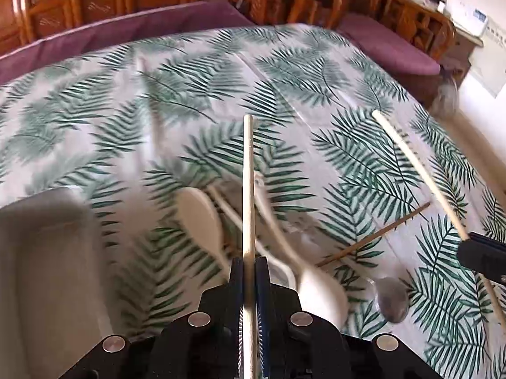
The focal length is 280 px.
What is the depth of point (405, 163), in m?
0.342
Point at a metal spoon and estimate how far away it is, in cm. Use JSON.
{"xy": [392, 297], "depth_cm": 22.6}
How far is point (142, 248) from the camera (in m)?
0.233
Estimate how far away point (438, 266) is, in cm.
25.6
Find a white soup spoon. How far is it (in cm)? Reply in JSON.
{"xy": [321, 290], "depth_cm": 20.6}
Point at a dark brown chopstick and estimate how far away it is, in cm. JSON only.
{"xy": [375, 235], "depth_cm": 26.4}
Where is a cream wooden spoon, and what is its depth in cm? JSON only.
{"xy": [201, 215], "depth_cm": 24.4}
